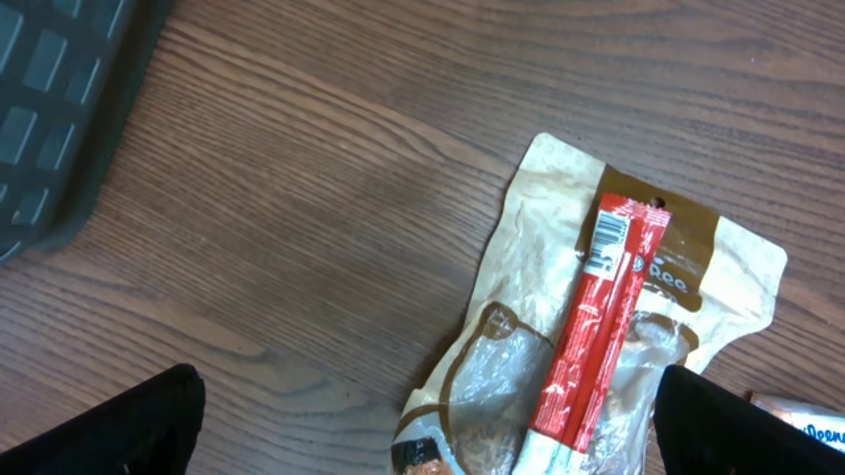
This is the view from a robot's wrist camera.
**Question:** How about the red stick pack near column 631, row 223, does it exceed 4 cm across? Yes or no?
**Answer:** No

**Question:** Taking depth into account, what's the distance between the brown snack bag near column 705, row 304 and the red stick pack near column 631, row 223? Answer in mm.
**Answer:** 62 mm

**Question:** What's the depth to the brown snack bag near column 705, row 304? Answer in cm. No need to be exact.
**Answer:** 22 cm

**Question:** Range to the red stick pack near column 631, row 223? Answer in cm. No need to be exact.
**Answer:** 21 cm

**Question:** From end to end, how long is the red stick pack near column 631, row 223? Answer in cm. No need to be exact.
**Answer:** 12 cm

